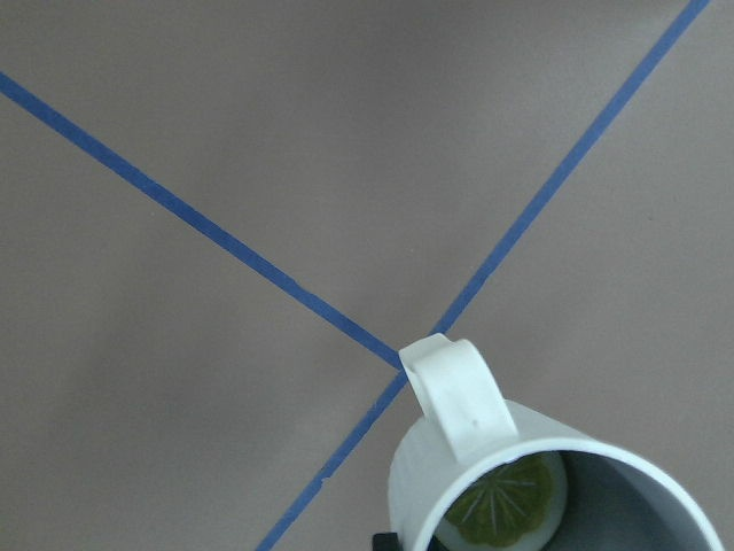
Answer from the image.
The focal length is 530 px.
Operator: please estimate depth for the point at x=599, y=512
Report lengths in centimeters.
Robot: 18.2 centimeters or so.
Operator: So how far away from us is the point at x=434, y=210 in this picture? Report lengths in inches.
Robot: Around 13.9 inches.
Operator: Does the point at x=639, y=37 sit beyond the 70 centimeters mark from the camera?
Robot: No.
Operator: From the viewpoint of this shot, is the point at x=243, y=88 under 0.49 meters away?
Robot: Yes.
